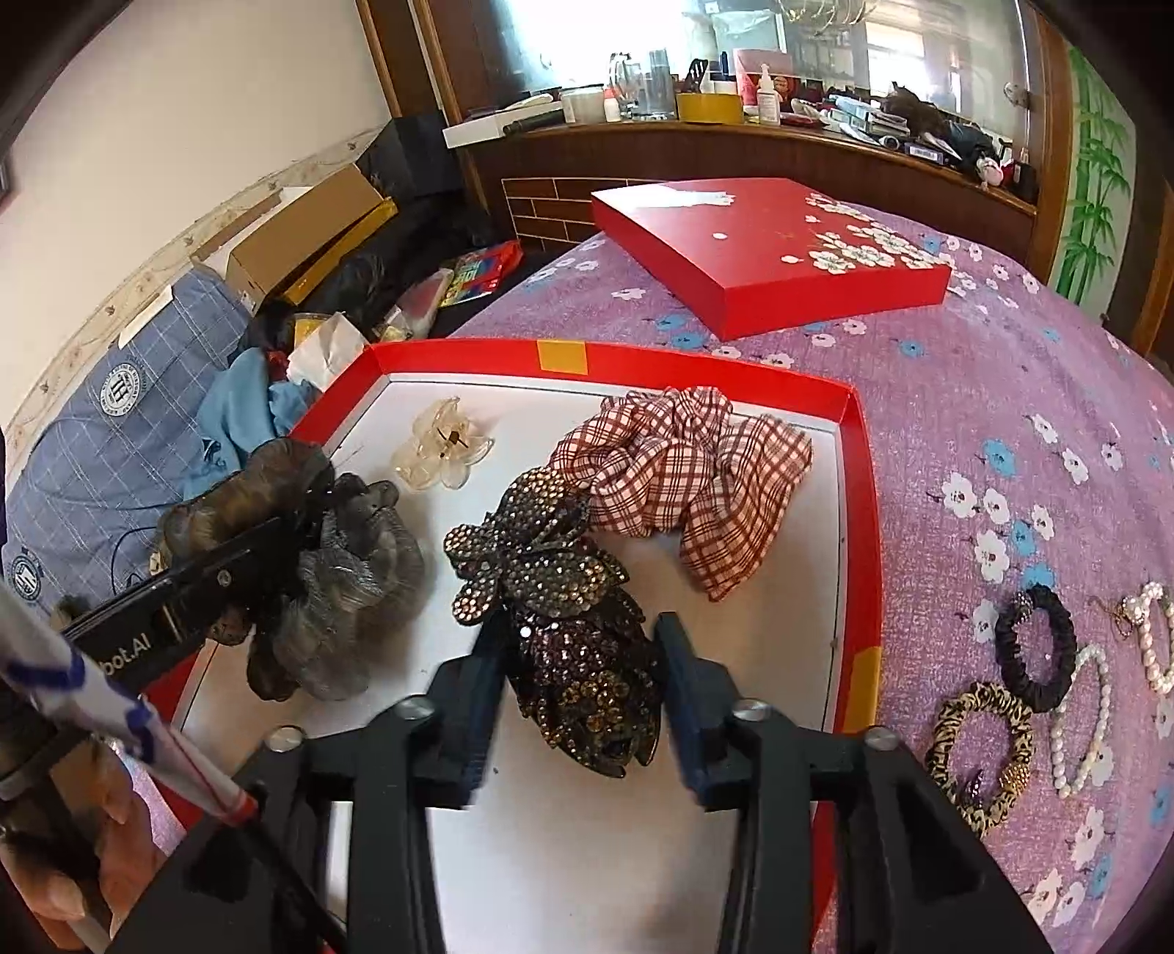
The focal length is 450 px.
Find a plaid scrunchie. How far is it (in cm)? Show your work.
Position in the image: (683, 470)
Opposite edges: (597, 414), (778, 529)
Apparent size = √((778 − 597)² + (529 − 414)²) = 214 px
Physical size ≈ 7.2 cm
Distance = focal length × physical size ÷ apparent size = 450 × 7.2 ÷ 214 = 15.1 cm
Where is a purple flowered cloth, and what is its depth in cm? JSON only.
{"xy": [954, 382], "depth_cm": 19.8}
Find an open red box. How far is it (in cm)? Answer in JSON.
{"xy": [855, 514], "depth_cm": 14.3}
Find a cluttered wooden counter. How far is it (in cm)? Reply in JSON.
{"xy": [734, 133], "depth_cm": 47.3}
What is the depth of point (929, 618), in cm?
12.9
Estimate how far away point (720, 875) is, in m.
0.093
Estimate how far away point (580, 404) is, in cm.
21.0
